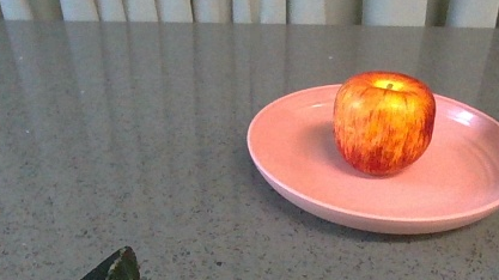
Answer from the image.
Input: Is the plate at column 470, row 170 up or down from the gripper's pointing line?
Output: Down.
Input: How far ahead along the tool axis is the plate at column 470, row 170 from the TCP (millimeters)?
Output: ~214 mm.
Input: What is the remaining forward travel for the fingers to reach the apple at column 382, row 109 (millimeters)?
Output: ~197 mm.
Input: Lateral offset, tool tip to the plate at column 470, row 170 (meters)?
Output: Right by 0.123 m.
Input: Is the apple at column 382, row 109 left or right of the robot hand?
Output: Right.
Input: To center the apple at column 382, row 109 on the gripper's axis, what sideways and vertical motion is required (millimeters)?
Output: Right by 51 mm, down by 58 mm.
